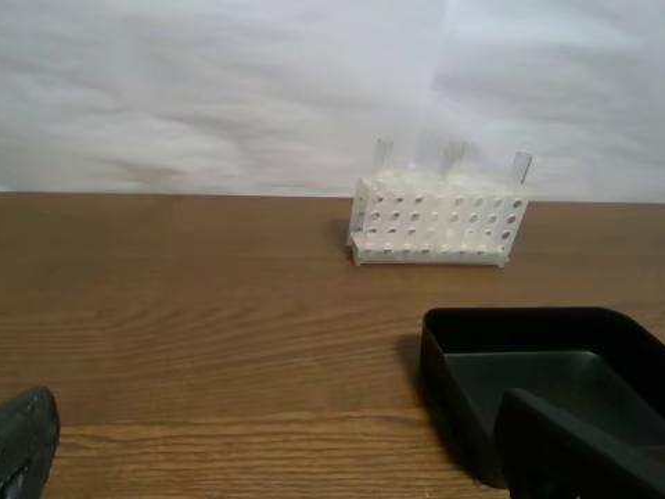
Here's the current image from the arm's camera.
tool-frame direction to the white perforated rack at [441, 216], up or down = down
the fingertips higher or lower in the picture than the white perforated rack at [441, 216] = lower
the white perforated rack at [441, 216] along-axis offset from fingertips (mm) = 375
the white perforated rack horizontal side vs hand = right
